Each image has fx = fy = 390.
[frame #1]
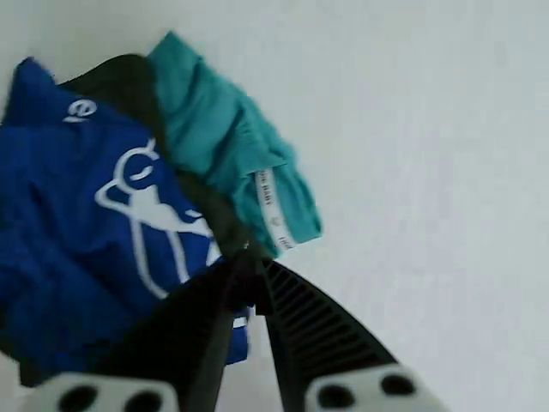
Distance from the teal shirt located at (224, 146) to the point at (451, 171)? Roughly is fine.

141 millimeters

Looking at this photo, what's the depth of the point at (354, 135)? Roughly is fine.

245 millimeters

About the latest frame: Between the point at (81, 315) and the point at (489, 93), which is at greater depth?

The point at (489, 93)

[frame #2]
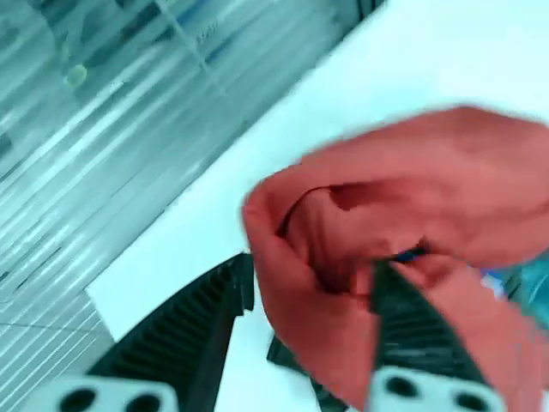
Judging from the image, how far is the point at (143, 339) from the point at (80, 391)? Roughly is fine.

19 millimeters

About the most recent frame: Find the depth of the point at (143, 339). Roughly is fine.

89 millimeters

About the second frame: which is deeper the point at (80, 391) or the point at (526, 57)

The point at (526, 57)

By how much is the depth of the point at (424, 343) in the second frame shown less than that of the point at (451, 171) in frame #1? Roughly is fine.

157 millimeters

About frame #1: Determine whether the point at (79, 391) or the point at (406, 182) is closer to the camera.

The point at (79, 391)

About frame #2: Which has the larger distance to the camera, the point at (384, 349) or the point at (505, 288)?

The point at (505, 288)

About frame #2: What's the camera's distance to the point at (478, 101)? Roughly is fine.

317 millimeters

